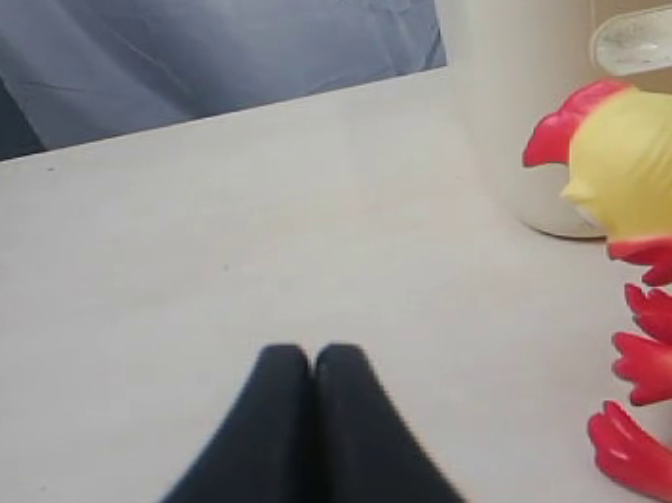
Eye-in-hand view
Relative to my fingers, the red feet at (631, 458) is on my right.
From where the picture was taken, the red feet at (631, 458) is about 32 cm away.
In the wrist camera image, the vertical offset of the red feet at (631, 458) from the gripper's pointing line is 14 cm down.
